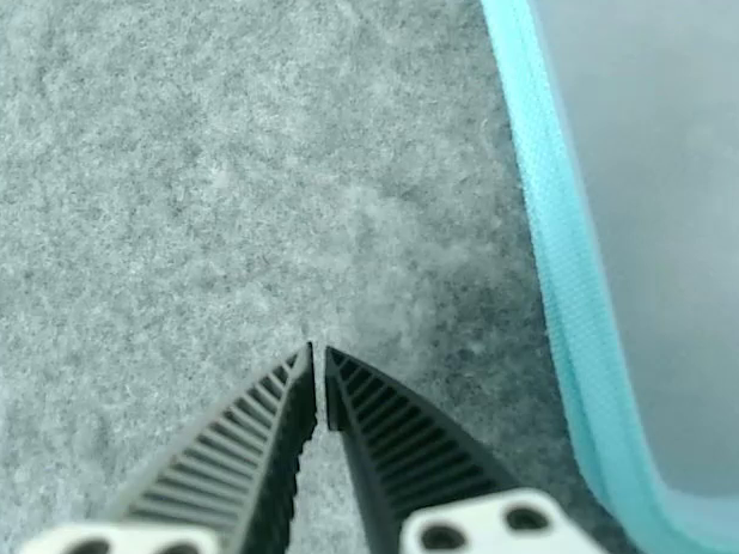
Along the viewing direction, how far away is the spot at pixel [315, 262]? Reply in plain English.
The spot at pixel [315, 262] sits about 15.1 cm away.

Say the depth of the spot at pixel [614, 165]. Reply in plain English.
The depth is 13.3 cm.

Does the camera see the spot at pixel [404, 487] at a greater distance than the spot at pixel [203, 12]? True or false?
False.

